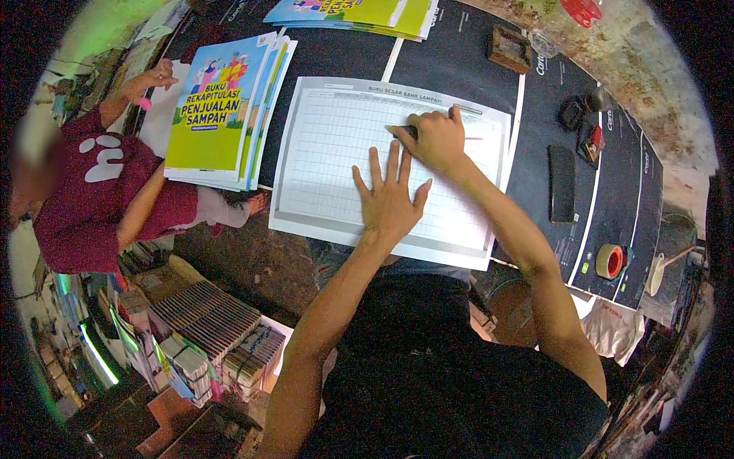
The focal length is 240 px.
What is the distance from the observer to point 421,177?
0.409 meters

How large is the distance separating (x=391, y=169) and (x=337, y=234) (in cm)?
15.6

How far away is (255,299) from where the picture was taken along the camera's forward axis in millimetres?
1352

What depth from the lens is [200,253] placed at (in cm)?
129.0

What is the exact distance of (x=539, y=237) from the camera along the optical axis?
0.312 m

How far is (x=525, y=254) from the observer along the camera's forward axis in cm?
32.3

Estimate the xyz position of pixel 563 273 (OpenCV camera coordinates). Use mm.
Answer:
(472, 108, 409)

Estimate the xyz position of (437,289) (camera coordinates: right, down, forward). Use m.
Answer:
(0.154, 0.132, 0.487)

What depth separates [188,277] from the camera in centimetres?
120.9

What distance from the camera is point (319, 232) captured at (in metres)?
0.437

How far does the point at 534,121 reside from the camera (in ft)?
1.218

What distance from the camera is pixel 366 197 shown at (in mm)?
412

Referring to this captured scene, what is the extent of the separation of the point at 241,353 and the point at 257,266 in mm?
579

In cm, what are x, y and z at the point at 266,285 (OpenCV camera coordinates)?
(-63.6, 36.2, 136.2)
